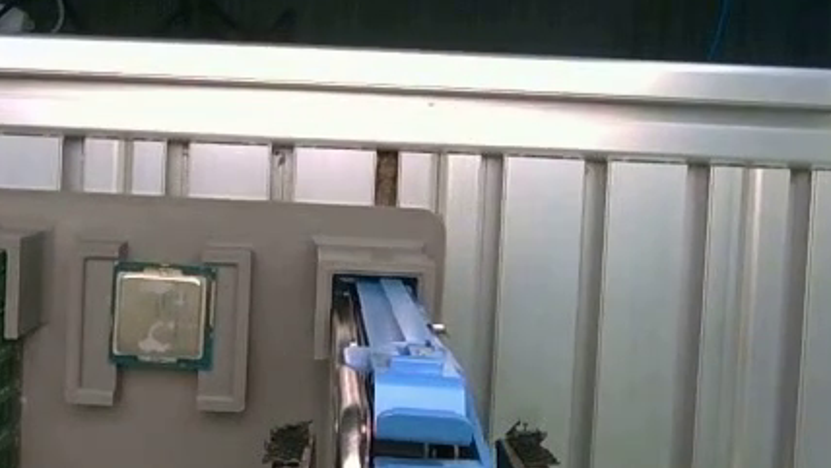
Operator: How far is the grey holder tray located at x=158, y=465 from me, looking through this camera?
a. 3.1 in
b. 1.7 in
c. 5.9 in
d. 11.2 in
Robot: d
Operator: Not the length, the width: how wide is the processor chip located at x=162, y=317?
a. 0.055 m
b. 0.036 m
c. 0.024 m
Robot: b
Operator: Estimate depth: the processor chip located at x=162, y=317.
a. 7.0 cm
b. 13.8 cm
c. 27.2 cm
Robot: c
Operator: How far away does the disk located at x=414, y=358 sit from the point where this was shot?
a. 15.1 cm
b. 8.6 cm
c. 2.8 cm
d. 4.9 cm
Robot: a
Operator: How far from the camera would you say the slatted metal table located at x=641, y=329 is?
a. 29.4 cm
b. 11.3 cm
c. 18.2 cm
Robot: a
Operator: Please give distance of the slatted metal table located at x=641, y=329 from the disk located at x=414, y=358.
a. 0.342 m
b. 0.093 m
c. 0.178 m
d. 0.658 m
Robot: c
